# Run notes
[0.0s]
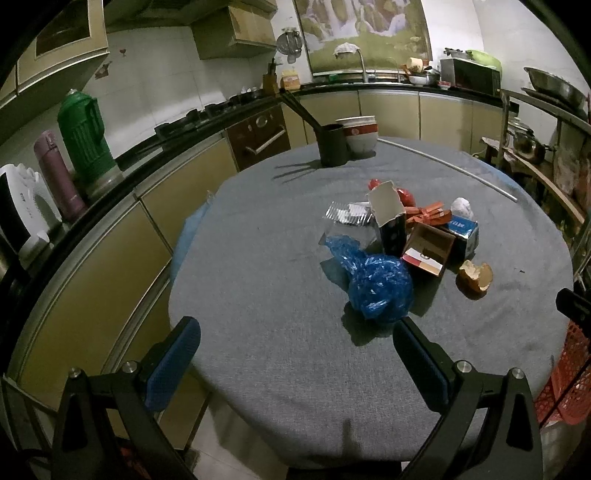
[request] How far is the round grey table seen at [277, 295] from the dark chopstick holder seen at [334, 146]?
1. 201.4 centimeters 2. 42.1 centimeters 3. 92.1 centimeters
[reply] 2. 42.1 centimeters
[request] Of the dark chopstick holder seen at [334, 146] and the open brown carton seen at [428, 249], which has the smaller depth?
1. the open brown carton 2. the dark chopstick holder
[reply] 1. the open brown carton
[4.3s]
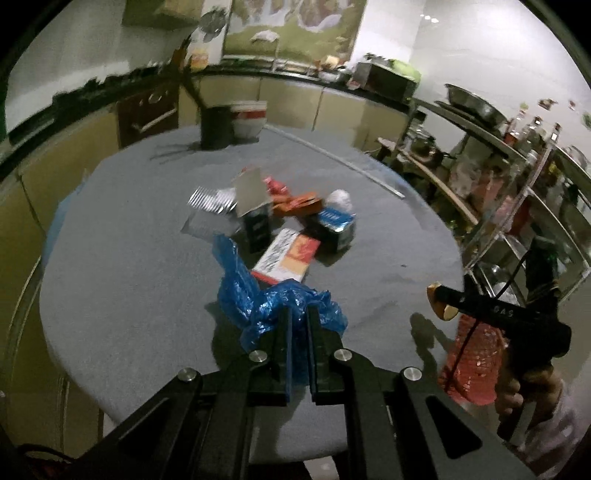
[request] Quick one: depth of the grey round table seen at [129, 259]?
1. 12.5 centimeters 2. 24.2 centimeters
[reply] 2. 24.2 centimeters
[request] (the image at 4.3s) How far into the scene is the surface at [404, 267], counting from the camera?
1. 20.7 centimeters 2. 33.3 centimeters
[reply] 2. 33.3 centimeters
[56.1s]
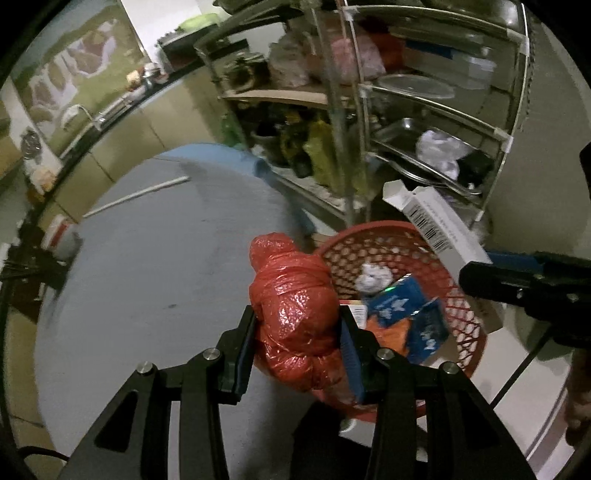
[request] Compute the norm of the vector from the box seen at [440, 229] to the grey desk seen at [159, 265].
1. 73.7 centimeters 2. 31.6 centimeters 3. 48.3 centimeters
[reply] 2. 31.6 centimeters
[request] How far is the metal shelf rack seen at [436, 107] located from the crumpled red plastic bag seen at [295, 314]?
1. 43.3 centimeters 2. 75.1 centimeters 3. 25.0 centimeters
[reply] 1. 43.3 centimeters
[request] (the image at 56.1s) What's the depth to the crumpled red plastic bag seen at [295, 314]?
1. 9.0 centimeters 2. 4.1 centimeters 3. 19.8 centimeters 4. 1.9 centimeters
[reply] 1. 9.0 centimeters
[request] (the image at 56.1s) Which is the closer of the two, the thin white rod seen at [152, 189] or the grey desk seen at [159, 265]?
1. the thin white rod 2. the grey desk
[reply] 2. the grey desk
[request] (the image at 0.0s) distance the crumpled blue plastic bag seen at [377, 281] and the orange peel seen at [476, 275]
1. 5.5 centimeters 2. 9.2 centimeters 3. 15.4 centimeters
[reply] 3. 15.4 centimeters
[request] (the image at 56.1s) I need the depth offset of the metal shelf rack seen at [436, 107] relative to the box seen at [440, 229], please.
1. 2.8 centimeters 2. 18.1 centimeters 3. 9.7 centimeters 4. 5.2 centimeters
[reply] 2. 18.1 centimeters
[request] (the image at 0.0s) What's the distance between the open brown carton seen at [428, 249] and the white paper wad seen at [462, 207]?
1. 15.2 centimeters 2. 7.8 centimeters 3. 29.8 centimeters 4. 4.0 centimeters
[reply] 1. 15.2 centimeters
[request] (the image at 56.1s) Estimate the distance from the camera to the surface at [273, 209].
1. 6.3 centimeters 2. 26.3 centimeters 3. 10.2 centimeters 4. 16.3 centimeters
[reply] 2. 26.3 centimeters
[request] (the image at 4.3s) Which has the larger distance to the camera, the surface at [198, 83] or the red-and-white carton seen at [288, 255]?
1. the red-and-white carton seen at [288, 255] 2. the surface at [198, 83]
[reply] 2. the surface at [198, 83]
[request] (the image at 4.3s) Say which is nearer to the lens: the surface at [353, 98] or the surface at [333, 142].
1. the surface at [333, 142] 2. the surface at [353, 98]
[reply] 1. the surface at [333, 142]
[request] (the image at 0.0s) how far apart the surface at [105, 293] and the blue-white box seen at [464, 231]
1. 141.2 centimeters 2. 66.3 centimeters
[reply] 2. 66.3 centimeters
